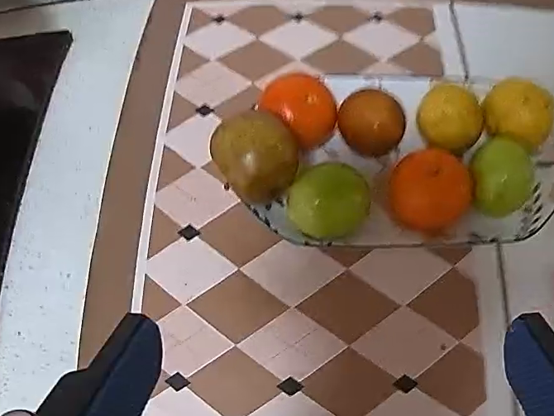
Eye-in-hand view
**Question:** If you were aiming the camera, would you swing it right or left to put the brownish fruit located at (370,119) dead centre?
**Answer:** Right.

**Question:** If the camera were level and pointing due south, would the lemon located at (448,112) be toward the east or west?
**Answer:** West.

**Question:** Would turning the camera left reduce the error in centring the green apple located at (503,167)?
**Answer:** No.

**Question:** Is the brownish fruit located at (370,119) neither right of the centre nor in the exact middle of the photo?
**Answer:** No.

